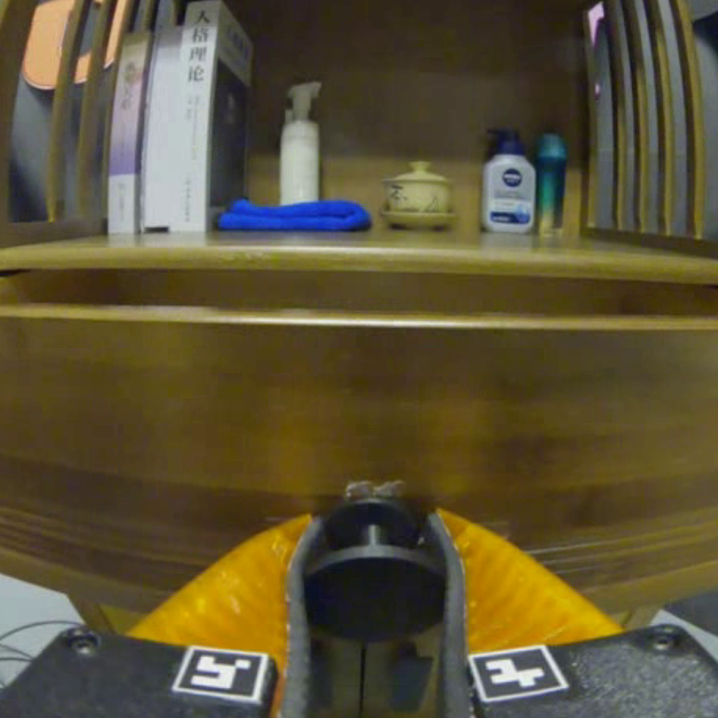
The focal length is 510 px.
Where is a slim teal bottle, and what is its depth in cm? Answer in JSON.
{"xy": [552, 159], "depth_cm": 54.6}
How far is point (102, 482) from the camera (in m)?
0.143
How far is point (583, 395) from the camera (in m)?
0.143
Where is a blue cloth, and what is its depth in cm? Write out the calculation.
Position in the image: (323, 213)
Edges: (223, 214), (369, 214)
Span in the image = 369 - 223 = 146 px
Real span: about 13.7 cm
Distance from the camera = focal length * real span / span in the image = 510 * 13.7 / 146 = 47.9 cm
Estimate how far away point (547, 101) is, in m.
0.554
